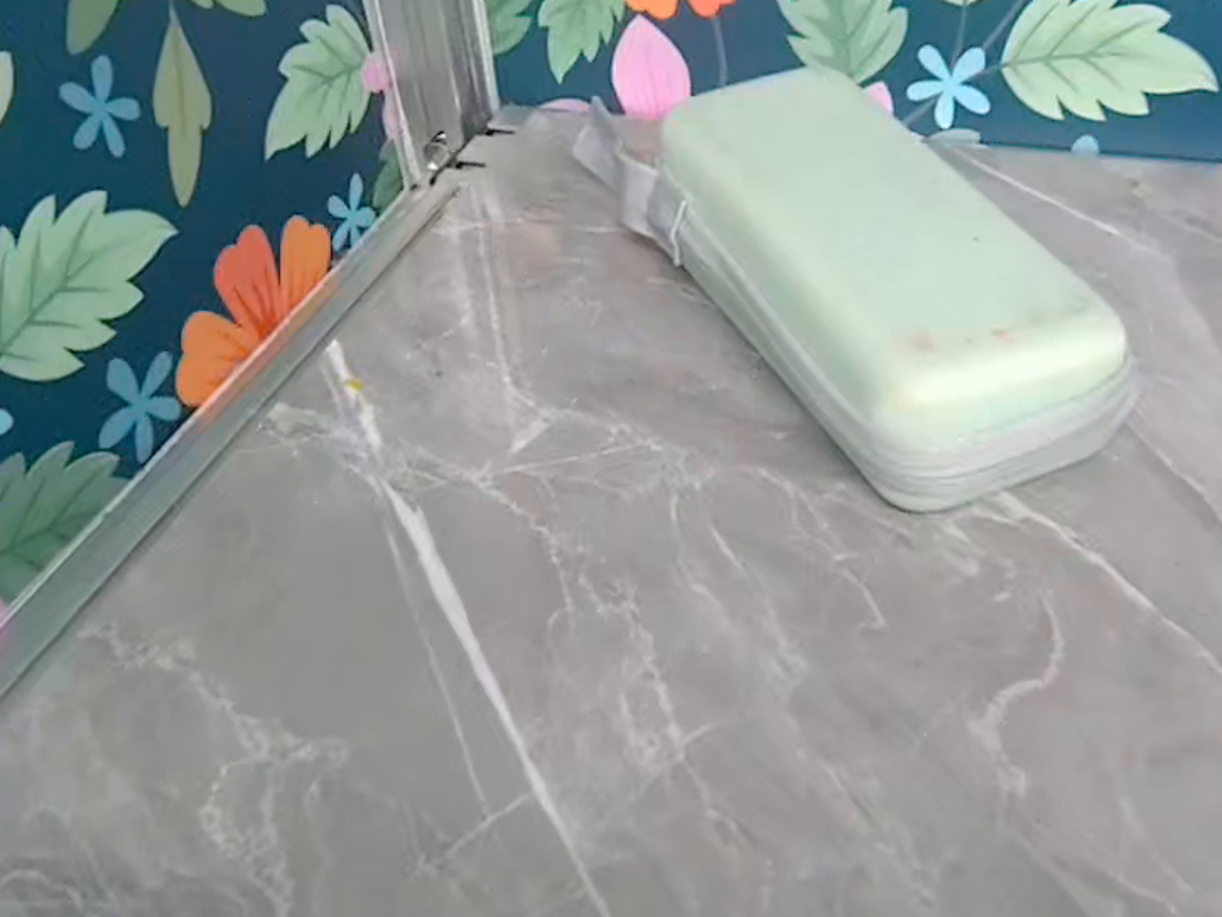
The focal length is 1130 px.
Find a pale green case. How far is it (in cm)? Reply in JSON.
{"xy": [917, 320], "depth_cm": 26.7}
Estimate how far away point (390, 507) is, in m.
0.294
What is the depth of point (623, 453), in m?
0.304
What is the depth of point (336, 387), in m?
0.334
